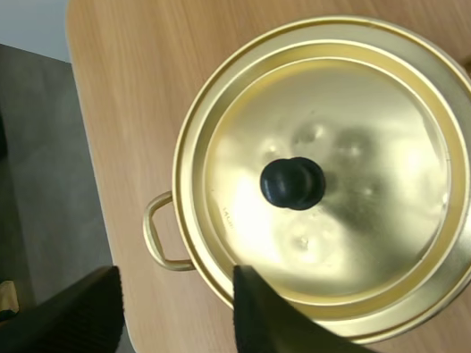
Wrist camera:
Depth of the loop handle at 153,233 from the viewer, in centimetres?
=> approx. 23 cm
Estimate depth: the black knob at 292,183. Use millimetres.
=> approx. 161 mm
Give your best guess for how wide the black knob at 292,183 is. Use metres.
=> approx. 0.03 m
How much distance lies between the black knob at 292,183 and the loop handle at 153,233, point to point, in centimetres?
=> approx. 11 cm
